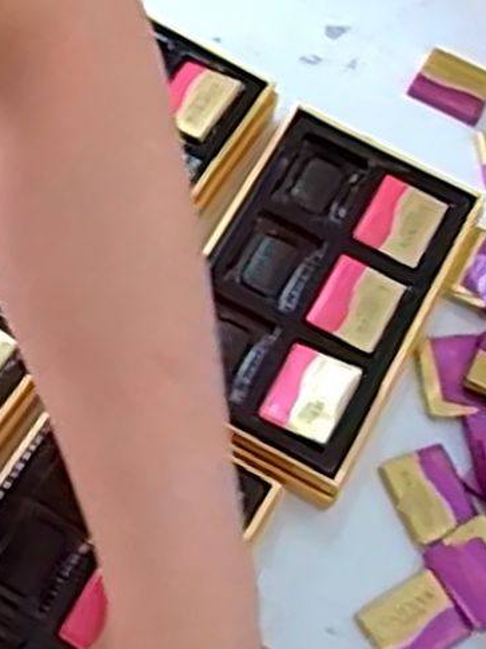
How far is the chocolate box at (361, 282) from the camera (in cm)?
49.3
